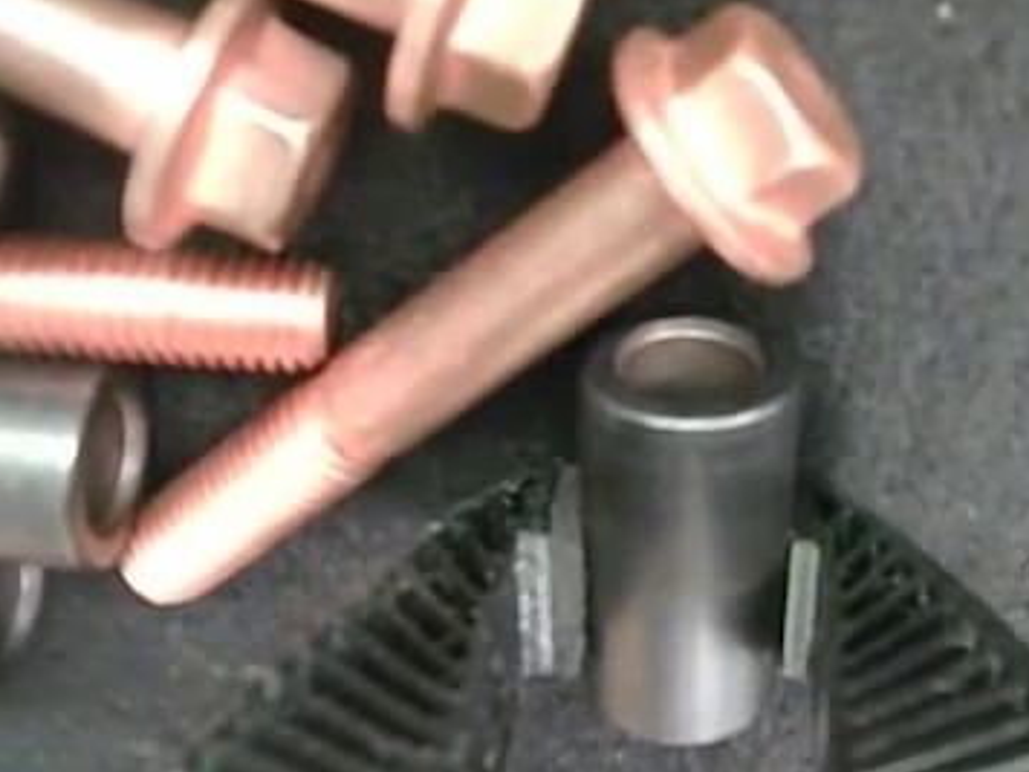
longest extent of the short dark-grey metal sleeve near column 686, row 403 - 39 mm.
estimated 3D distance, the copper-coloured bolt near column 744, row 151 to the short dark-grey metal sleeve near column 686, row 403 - 22 mm.
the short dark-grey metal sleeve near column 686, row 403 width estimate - 18 mm.
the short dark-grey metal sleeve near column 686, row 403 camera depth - 106 mm.
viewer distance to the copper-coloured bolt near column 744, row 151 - 96 mm.
